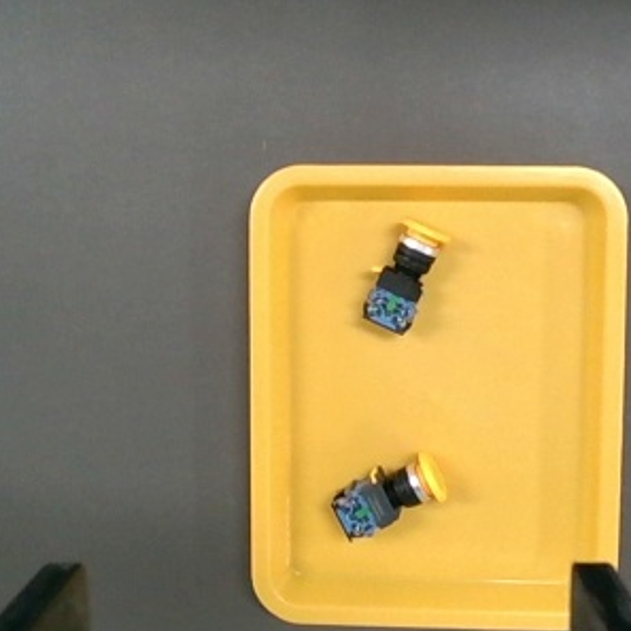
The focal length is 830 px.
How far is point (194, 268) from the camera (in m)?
0.618
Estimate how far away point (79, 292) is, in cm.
62.3
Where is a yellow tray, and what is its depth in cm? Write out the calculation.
Position in the image: (504, 379)
Endpoints: (438, 166), (438, 625)
Apparent size = 625 - 166 = 459 px
Real size ≈ 32.9 cm
Depth = focal length · real size / apparent size = 830 · 32.9 / 459 = 59.5 cm
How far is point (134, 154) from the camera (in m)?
0.615
